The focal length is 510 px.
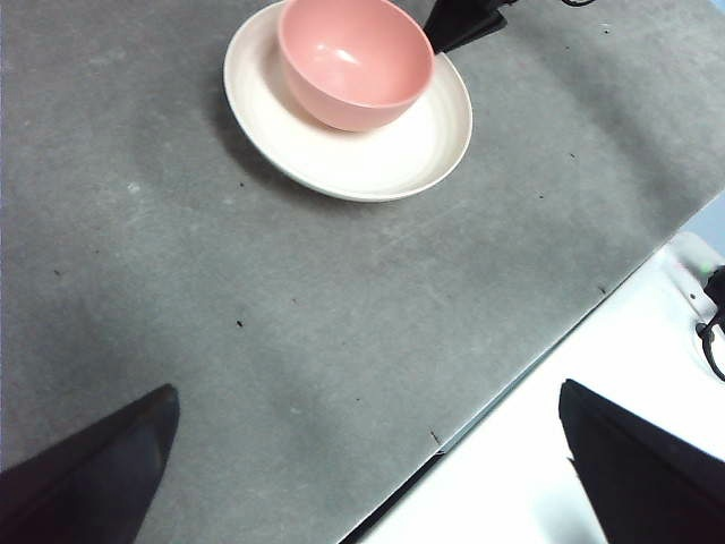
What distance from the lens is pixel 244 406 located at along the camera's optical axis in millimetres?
336

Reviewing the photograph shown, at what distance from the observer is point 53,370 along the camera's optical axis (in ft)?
1.04

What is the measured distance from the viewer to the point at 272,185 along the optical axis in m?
0.42

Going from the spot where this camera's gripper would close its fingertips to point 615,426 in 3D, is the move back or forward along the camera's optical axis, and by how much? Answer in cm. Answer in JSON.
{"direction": "back", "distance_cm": 2.7}

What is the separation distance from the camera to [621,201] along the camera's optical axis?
1.749ft

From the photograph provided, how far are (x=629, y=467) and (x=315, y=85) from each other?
1.185 feet

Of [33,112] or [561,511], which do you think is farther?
[33,112]

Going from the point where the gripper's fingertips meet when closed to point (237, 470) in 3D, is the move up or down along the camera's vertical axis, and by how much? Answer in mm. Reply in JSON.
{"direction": "down", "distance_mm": 92}

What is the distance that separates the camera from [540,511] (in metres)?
0.36

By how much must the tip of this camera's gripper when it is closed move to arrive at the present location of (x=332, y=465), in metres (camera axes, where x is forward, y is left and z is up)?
(0.210, 0.026, -0.095)

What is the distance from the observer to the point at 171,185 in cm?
39.9

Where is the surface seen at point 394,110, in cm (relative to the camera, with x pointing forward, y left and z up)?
(41.8, -1.9, 13.1)

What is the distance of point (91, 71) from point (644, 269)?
525mm

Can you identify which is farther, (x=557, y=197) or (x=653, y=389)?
(x=557, y=197)

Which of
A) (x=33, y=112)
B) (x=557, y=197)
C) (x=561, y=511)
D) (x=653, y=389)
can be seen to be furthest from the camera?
(x=557, y=197)

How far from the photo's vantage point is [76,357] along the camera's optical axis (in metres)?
0.32

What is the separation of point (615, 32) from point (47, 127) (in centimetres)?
68.3

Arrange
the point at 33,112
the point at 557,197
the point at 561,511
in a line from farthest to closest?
the point at 557,197 → the point at 33,112 → the point at 561,511

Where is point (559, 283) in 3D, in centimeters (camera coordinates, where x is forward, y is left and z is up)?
(45.8, -16.7, -1.0)

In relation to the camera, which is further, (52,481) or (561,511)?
(561,511)

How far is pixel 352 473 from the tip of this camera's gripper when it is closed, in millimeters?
234

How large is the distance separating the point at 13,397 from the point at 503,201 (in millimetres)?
409

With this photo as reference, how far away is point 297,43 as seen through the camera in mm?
436

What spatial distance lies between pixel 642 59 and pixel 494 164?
1.109ft

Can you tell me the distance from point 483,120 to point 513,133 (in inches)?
1.39

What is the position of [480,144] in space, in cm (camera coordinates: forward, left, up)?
(51.9, -11.1, 12.9)

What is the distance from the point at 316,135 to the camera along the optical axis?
0.45 meters
